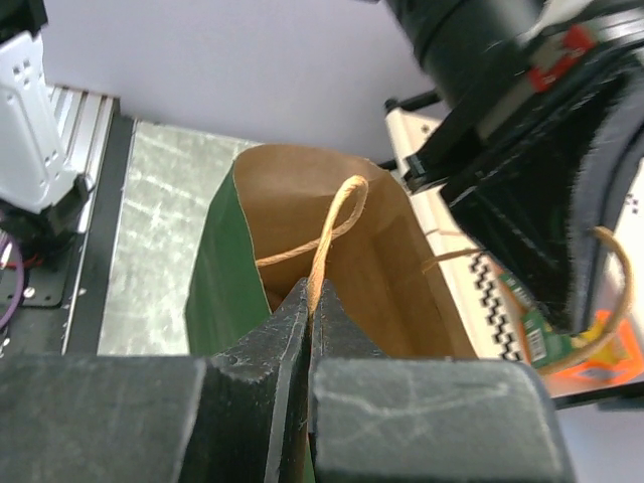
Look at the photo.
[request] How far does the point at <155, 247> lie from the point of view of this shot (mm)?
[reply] It's 616 mm away.
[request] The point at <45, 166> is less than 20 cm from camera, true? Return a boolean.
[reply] False
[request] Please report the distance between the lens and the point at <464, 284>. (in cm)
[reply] Depth: 52.5 cm.
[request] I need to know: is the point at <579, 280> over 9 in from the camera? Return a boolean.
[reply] False
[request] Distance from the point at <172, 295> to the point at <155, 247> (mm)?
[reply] It's about 85 mm.
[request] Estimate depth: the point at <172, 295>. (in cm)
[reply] 59.0 cm.
